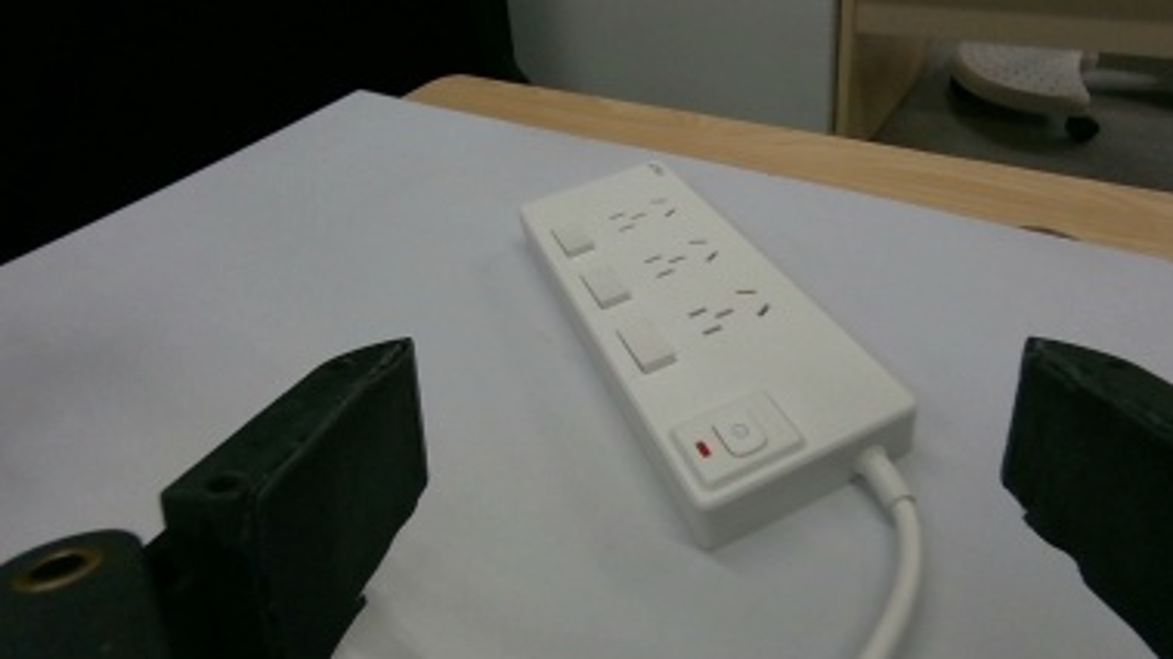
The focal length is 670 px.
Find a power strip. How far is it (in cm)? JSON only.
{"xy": [759, 397], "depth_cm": 23.7}
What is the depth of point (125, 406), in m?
0.315
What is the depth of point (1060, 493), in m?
0.085
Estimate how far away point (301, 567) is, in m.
0.067
